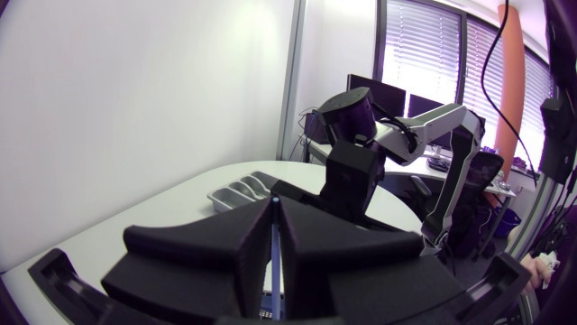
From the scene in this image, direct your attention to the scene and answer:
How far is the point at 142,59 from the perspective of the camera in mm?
513

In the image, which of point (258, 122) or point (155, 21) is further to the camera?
point (258, 122)

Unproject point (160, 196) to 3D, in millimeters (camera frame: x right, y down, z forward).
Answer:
(-452, 185, 661)

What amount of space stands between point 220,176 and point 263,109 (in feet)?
1.883

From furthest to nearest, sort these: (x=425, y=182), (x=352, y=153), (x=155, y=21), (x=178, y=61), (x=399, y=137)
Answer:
(x=425, y=182) > (x=178, y=61) > (x=155, y=21) > (x=399, y=137) > (x=352, y=153)

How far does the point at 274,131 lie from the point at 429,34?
2.309 meters

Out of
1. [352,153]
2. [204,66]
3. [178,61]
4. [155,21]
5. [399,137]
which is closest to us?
[352,153]

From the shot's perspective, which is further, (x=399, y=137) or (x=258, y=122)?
(x=258, y=122)

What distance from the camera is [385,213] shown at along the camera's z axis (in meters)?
0.704

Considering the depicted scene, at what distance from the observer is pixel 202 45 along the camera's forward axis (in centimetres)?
72.9

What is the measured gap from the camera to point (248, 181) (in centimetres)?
79.7

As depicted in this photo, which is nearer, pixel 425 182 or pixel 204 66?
pixel 204 66

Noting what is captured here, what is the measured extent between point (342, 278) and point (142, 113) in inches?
28.87

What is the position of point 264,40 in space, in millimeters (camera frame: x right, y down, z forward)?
(-92, -643, 1108)

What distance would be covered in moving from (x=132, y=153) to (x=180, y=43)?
43.2 cm

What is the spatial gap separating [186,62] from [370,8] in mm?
2232

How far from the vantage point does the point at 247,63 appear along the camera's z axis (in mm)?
1034

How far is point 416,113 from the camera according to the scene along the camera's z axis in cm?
148.9

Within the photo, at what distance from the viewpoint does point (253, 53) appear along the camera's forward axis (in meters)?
1.056

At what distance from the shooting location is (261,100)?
124.2 centimetres

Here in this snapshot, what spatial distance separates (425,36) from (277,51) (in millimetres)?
2035

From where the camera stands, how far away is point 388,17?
1.879m

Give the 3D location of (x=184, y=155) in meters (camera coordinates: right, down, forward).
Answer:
(-0.402, 0.036, 0.795)
